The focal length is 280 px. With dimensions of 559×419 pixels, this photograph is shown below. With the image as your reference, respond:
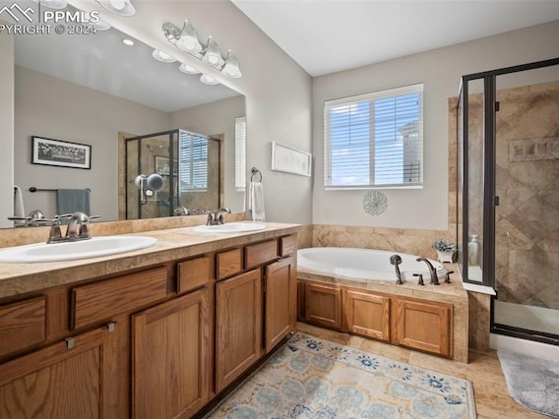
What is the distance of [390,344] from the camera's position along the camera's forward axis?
211cm

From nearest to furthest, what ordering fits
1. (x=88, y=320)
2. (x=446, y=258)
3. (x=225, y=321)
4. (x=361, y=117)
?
(x=88, y=320), (x=225, y=321), (x=446, y=258), (x=361, y=117)

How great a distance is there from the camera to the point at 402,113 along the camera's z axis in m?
3.05

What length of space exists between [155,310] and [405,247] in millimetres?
2658

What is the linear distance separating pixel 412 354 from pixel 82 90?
261 centimetres

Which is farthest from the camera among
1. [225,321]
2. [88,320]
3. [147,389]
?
[225,321]

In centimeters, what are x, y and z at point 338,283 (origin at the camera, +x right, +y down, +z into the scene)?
(50, 63, 232)

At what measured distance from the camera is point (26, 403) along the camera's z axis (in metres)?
0.79

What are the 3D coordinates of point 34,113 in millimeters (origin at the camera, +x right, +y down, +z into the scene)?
(-1056, -415, 1250)

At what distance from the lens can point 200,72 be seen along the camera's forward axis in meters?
2.02

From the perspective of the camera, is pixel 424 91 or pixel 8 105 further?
pixel 424 91

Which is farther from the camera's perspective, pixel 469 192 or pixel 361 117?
pixel 361 117

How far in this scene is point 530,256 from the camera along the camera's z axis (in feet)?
8.19

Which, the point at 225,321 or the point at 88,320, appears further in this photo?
the point at 225,321

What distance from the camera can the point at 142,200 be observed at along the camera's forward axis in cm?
169

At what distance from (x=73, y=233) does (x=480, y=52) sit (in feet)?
11.8

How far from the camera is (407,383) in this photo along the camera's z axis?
168 centimetres

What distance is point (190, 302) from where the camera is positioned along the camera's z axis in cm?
127

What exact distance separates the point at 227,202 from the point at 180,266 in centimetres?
114

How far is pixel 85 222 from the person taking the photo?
134 cm

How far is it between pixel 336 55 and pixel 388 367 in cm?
301

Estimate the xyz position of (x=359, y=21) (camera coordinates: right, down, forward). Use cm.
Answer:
(71, -167, 243)

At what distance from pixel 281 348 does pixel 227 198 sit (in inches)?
48.7
